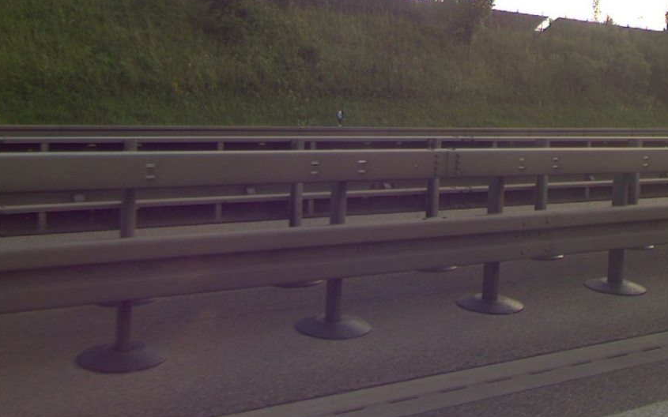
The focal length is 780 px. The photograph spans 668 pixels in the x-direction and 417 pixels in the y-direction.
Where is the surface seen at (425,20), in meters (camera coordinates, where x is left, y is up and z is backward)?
(-5.30, 10.40, -43.58)

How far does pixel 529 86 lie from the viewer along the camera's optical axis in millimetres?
41824

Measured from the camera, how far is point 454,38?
4329 centimetres

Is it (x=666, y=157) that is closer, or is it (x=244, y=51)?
(x=666, y=157)

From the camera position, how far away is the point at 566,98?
43.0 meters

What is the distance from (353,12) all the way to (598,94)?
15.9m

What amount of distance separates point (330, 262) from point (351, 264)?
129 millimetres

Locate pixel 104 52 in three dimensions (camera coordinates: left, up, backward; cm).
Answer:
(856, 567, -2948)

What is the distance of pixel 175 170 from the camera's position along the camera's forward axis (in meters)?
4.43

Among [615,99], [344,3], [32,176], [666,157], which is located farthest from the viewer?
[615,99]

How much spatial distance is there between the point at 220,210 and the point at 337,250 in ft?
5.89

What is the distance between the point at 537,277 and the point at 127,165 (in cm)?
358

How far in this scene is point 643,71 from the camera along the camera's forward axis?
1912 inches

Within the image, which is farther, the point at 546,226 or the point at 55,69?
the point at 55,69

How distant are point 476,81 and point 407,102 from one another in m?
5.79

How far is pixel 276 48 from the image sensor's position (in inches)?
1352

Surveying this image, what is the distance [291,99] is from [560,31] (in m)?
24.2

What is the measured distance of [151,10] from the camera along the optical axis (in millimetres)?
33461

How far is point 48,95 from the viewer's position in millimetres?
27464

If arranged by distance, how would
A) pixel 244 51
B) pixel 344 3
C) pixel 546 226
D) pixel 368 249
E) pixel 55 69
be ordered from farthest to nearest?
pixel 344 3
pixel 244 51
pixel 55 69
pixel 546 226
pixel 368 249

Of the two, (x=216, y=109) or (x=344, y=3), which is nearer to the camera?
(x=216, y=109)

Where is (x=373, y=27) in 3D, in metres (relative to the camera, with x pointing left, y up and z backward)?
(-2.08, 9.10, -39.96)

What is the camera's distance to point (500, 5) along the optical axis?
50160 mm
